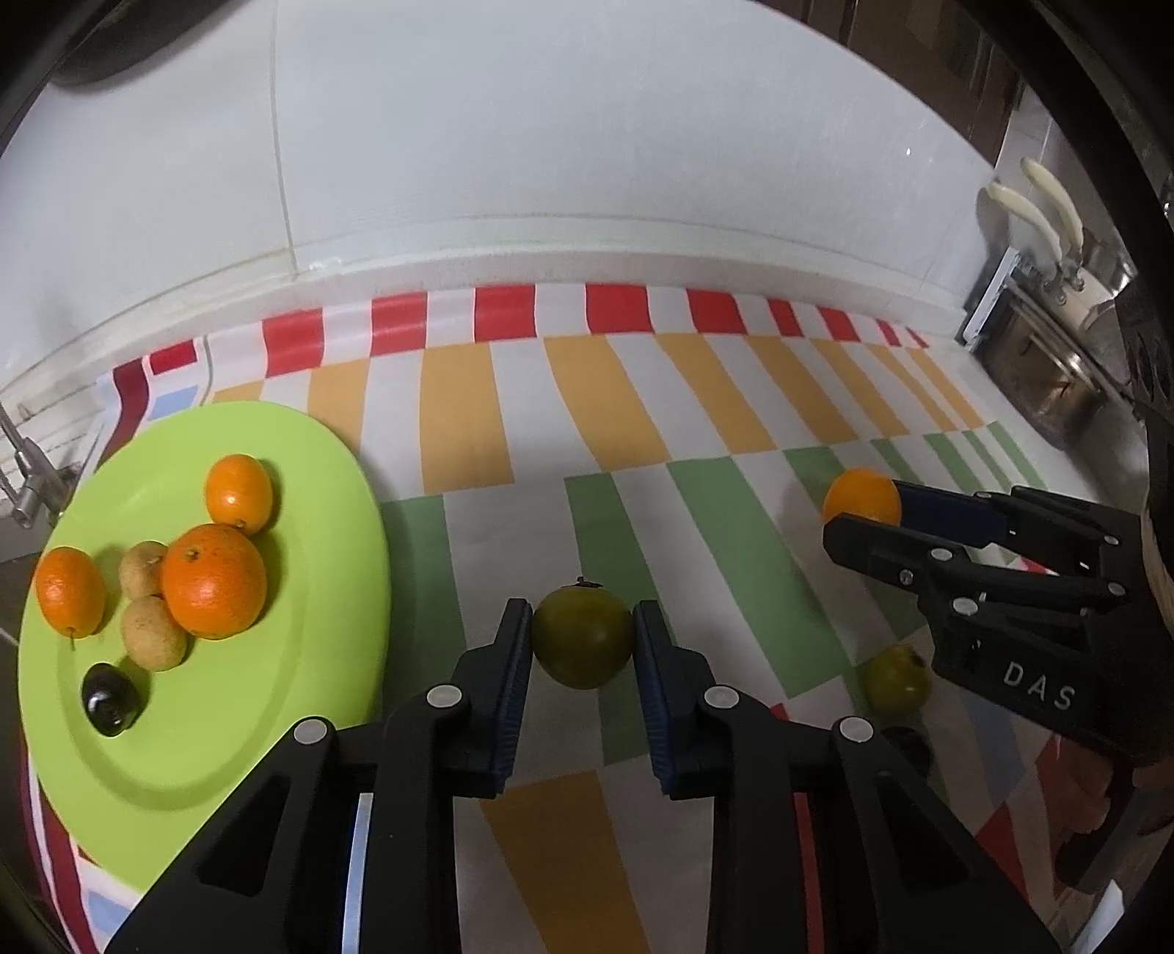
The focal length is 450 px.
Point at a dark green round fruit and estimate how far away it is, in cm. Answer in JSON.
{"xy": [580, 634], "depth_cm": 10.6}
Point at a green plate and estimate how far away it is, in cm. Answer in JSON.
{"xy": [332, 584], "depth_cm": 13.2}
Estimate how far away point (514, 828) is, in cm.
10.6
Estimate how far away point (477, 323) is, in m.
0.253
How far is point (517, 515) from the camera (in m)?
0.177
